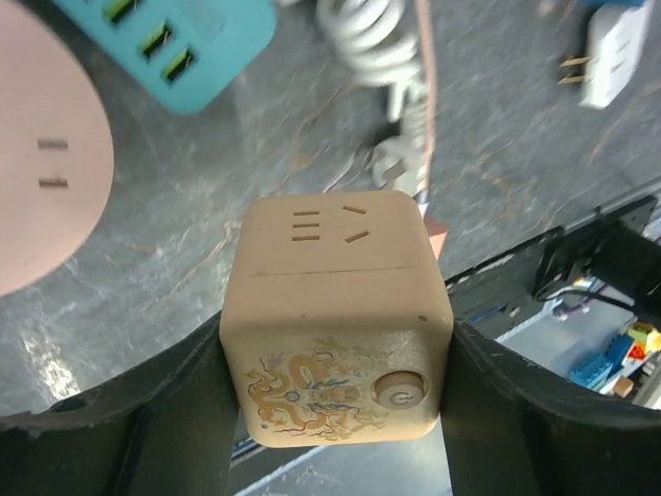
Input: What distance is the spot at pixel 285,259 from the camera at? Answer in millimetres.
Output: approximately 120 mm
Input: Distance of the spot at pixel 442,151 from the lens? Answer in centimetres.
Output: approximately 28 cm
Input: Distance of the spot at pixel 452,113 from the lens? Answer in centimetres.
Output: approximately 27 cm
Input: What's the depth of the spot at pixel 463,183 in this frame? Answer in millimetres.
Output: approximately 308 mm
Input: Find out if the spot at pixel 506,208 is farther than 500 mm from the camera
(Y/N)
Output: N
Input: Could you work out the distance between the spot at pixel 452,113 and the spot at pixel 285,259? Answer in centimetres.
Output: approximately 19 cm
